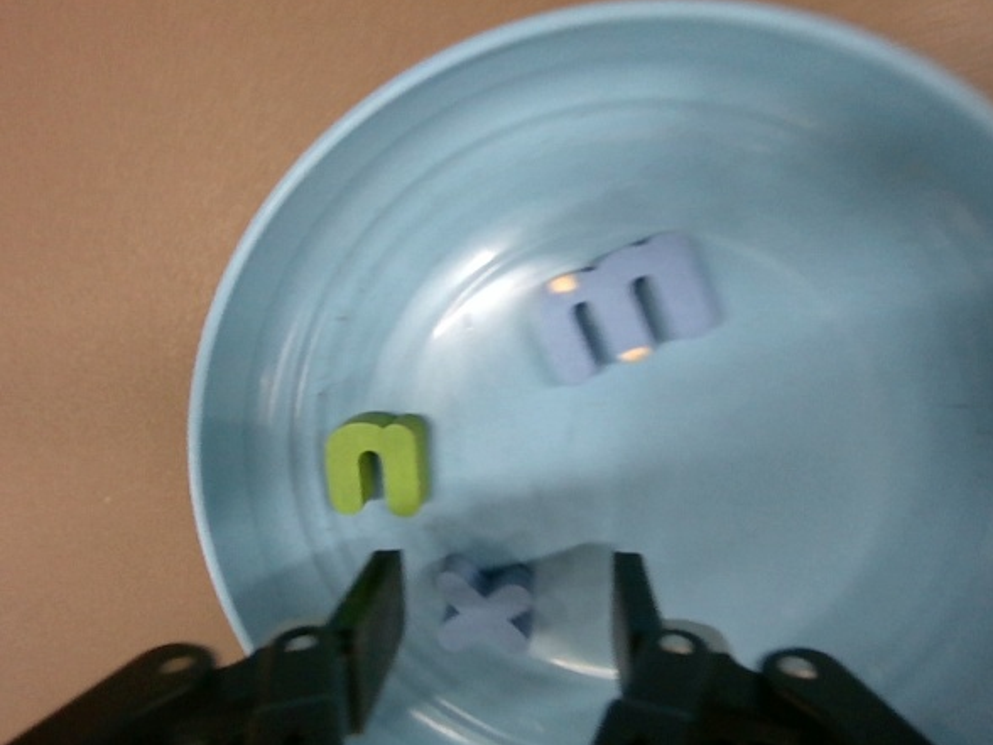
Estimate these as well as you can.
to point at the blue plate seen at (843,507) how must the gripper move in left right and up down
Right by 8.2 centimeters, up by 2.8 centimeters

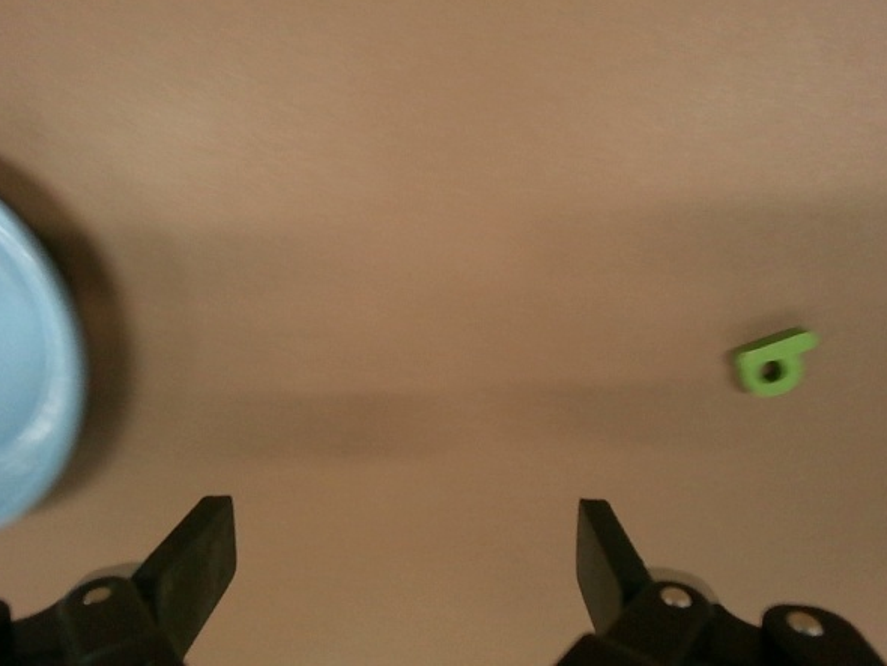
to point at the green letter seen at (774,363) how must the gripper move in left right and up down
Right by 15.9 centimeters, up by 3.1 centimeters

